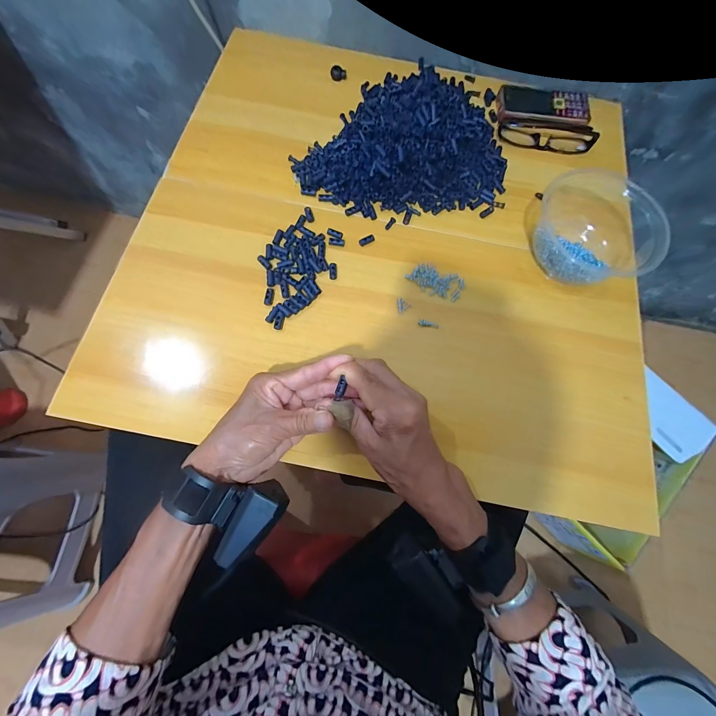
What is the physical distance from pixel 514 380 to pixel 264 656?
37.9cm

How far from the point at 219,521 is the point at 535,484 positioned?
0.287 meters

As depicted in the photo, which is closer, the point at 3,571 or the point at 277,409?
the point at 277,409

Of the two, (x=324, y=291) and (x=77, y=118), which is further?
(x=77, y=118)

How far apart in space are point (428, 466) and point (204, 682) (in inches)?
12.11

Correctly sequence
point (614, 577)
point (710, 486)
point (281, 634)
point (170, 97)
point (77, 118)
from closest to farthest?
point (281, 634)
point (170, 97)
point (77, 118)
point (614, 577)
point (710, 486)

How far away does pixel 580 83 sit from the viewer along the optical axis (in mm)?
484

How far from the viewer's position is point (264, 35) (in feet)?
1.575

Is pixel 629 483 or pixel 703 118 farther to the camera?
pixel 703 118

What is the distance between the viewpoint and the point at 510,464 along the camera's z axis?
1.023ft

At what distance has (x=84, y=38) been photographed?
1.782 ft

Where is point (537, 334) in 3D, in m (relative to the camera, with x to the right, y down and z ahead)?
(0.199, -0.026, 0.353)

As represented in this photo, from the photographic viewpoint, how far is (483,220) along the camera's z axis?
40.5cm

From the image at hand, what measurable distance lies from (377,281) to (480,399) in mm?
171

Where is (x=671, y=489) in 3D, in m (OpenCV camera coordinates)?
(0.662, 0.279, 0.674)

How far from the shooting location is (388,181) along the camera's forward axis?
1.269 ft

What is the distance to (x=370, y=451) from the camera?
25.8 centimetres

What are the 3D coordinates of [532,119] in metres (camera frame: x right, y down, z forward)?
(0.245, -0.336, 0.449)

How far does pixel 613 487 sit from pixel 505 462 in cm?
10.5

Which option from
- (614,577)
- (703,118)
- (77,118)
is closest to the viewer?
(703,118)

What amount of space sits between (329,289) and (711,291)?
103.5 centimetres

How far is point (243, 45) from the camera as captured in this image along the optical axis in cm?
47.2

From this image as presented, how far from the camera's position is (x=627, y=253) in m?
0.394
